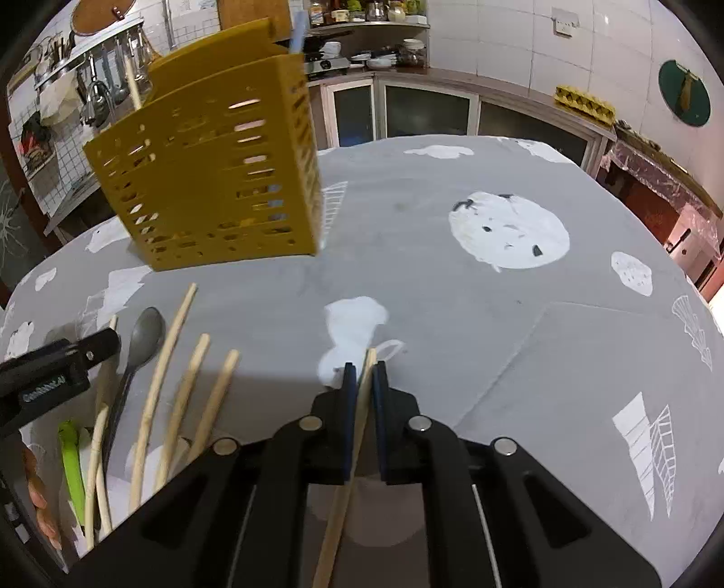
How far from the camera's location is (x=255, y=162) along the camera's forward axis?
0.132 meters

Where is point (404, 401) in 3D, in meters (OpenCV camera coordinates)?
(0.014, 0.035, 0.089)

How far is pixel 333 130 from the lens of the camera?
1117mm

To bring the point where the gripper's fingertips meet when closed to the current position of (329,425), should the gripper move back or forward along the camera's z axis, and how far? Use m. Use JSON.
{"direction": "back", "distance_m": 0.052}

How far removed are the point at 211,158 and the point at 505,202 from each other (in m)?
0.225

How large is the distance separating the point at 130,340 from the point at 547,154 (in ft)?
1.661

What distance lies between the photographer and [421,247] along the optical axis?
179mm

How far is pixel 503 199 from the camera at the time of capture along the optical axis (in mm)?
215

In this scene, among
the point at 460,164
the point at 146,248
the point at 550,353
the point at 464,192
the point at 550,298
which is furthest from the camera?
the point at 460,164

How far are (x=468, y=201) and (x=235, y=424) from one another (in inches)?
8.90

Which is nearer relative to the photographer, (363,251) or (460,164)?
(363,251)

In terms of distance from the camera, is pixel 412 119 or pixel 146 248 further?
pixel 412 119

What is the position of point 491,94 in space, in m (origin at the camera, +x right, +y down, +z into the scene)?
(0.482, -0.763, 0.763)

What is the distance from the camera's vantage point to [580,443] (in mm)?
92

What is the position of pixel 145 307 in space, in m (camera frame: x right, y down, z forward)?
(-0.164, 0.008, 0.164)

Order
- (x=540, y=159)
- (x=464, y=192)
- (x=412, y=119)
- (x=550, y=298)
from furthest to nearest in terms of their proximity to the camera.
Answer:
1. (x=412, y=119)
2. (x=540, y=159)
3. (x=464, y=192)
4. (x=550, y=298)

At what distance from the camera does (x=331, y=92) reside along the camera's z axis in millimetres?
976

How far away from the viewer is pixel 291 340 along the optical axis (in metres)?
0.142

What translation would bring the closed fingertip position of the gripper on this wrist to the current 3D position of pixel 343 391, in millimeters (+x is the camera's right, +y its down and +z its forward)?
(-8, -3, -34)

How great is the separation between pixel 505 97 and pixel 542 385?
1.087 m

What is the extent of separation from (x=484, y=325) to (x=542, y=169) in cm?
25.8

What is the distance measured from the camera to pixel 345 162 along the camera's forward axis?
0.863 ft

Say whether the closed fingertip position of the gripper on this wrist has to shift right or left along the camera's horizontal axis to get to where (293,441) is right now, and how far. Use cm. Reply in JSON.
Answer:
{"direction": "left", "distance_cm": 2.0}

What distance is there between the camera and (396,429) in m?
0.076

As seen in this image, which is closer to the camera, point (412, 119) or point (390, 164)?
point (390, 164)

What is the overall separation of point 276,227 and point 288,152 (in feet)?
0.173

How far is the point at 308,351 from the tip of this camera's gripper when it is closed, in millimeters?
31
